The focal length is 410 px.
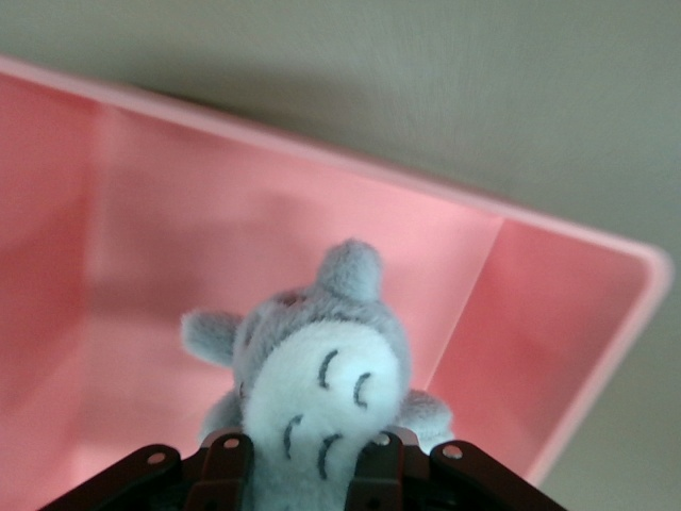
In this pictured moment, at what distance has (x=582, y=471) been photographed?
0.314 meters

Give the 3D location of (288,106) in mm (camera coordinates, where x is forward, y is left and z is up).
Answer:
(202, 27, 74)

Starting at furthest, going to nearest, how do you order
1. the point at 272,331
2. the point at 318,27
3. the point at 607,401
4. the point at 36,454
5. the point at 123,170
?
the point at 607,401, the point at 36,454, the point at 123,170, the point at 318,27, the point at 272,331

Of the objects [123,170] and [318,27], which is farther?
[123,170]

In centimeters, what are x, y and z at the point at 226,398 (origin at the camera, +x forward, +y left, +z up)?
(14.2, 4.0, -4.9)

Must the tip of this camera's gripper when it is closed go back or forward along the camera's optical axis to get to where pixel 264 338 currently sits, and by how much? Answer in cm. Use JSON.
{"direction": "back", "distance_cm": 3.9}

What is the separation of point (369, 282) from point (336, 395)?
1.82 inches

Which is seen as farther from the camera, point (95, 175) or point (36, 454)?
point (36, 454)

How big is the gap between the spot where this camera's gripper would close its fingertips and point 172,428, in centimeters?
16.3

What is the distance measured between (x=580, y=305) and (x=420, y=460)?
99 millimetres

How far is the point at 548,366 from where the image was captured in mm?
177

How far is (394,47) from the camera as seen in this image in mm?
194

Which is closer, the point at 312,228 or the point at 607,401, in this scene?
the point at 312,228

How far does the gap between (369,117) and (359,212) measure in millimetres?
49

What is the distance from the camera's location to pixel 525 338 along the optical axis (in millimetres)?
196

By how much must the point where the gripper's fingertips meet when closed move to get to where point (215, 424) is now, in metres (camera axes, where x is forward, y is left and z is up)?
(-0.027, 0.032, 0.004)

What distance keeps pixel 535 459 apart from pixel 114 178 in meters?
0.240

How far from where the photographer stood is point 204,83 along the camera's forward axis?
19.6cm

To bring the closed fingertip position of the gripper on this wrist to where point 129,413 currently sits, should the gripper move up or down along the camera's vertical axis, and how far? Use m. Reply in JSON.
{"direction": "down", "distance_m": 0.044}

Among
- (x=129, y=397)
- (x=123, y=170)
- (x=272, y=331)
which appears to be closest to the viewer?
(x=272, y=331)

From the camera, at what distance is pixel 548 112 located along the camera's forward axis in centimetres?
21.0

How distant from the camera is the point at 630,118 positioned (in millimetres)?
214

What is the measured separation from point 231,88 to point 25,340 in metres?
0.154

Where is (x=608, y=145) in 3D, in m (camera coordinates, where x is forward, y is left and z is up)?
(0.218, -0.142, 0.060)

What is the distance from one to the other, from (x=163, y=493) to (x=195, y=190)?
0.151 meters

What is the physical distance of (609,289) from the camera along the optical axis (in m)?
0.154

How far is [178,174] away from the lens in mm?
212
